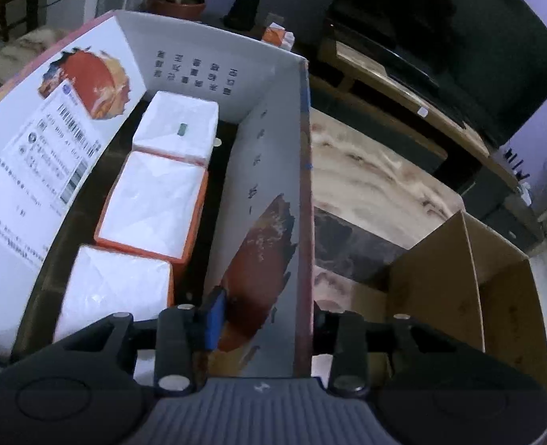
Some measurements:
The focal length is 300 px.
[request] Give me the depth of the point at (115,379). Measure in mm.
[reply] That's 52 millimeters.
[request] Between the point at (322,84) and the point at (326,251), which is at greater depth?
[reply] It's the point at (322,84).
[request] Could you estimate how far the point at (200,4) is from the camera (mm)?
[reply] That's 1094 millimeters.
